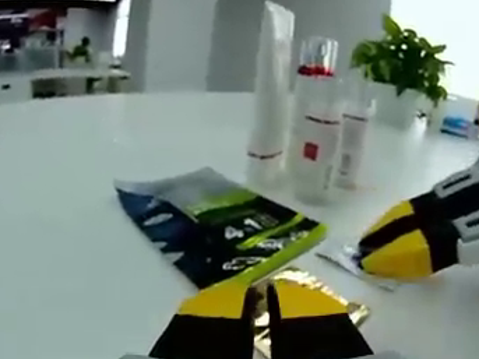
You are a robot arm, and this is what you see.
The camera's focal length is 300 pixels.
<question>Tap the potted plant at (405, 67) on its side farthest from the gold foil packet at (291, 274). Does it scoot right or left as the camera sees it?</question>
<answer>left</answer>
<question>With y measured upward from the image's bottom edge, is the y of the white tube at (266, 148) greater than the y of the potted plant at (405, 67)?</question>
<answer>no</answer>
<question>If a portrait-mode effect kept the foreground crisp and blurred the background, which of the potted plant at (405, 67) or the gold foil packet at (291, 274) would end up sharper?</question>
<answer>the gold foil packet</answer>
<question>Suppose a haze effect is added that grows stronger toward the top of the picture; which of the potted plant at (405, 67) or the white tube at (266, 148) looks hazier?</question>
<answer>the potted plant</answer>
<question>If this photo were flipped left-to-right, would the white tube at (266, 148) appear to the right or left of the potted plant at (405, 67)?</question>
<answer>right</answer>
